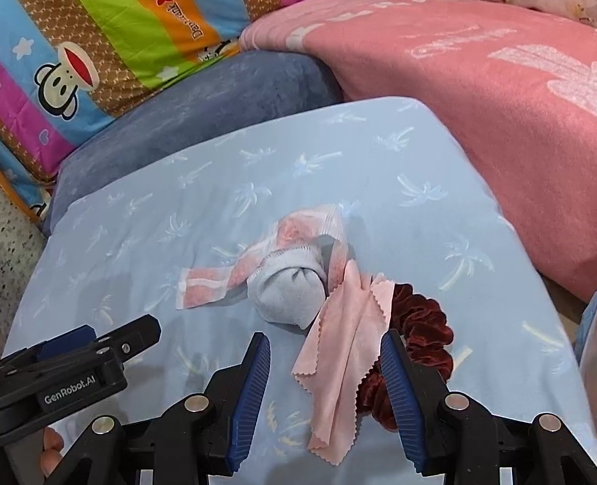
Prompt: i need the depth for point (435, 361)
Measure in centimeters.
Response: about 15.2 cm

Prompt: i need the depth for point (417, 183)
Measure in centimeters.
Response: about 27.7 cm

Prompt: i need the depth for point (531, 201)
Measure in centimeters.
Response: about 32.3 cm

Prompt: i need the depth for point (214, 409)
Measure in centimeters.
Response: about 7.5 cm

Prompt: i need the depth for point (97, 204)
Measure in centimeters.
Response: about 47.2 cm

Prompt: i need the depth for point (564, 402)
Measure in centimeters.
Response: about 12.4 cm

